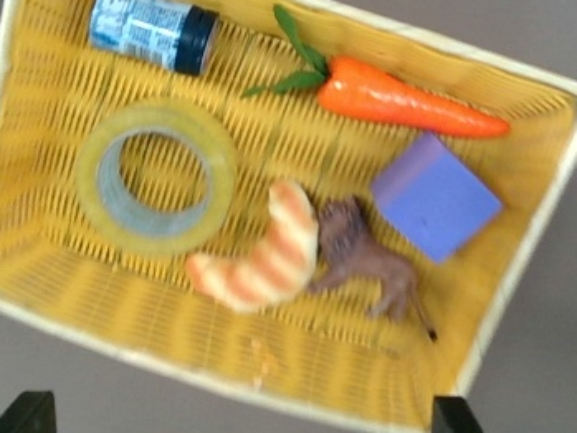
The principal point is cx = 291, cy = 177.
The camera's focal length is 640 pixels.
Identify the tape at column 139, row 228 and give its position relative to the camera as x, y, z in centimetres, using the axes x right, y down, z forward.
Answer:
[-11.2, 3.8, 47.2]
